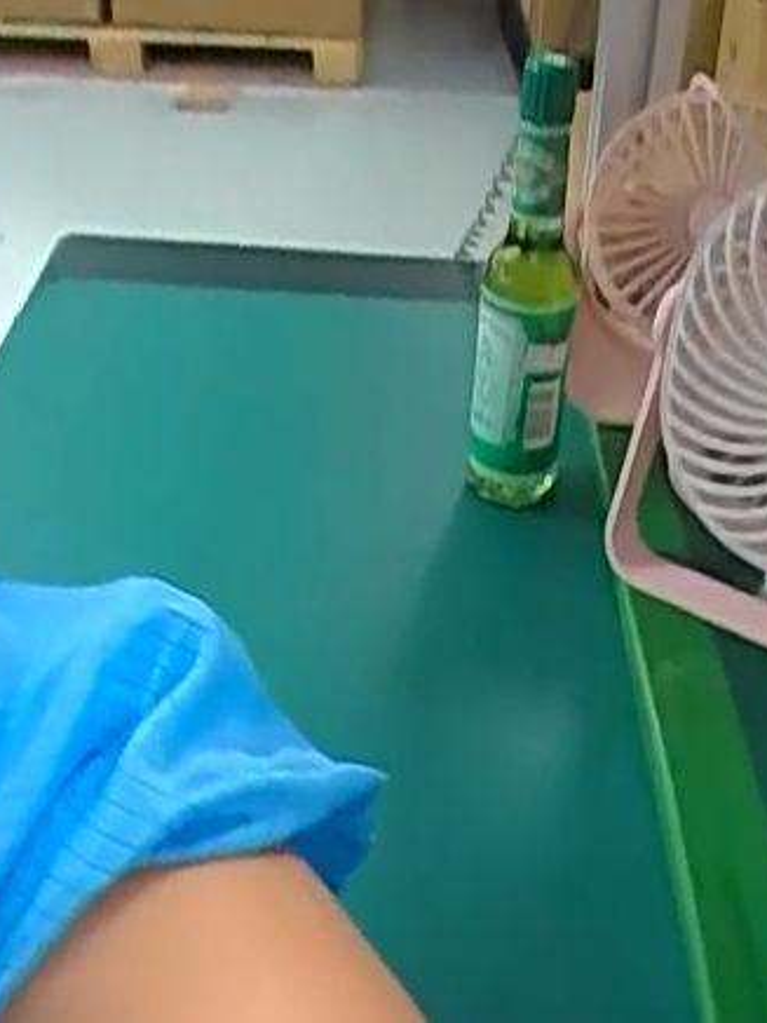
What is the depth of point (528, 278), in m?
0.533
